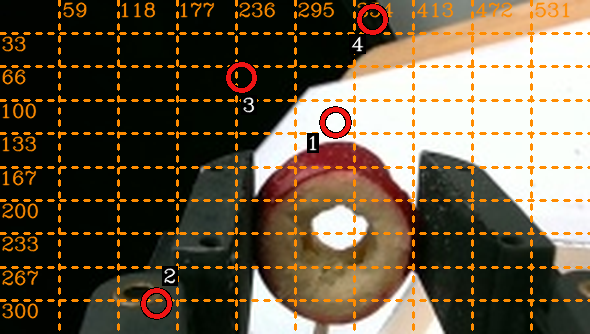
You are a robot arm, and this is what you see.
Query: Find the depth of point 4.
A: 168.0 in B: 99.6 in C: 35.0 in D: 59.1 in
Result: D
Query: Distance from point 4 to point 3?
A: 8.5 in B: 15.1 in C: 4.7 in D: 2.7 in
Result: B
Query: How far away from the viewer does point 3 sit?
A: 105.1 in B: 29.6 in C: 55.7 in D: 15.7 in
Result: C
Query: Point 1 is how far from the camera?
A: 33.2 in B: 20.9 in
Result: B
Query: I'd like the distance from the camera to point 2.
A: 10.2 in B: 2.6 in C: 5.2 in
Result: B
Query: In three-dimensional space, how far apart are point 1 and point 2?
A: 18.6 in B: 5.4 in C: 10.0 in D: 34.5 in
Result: A
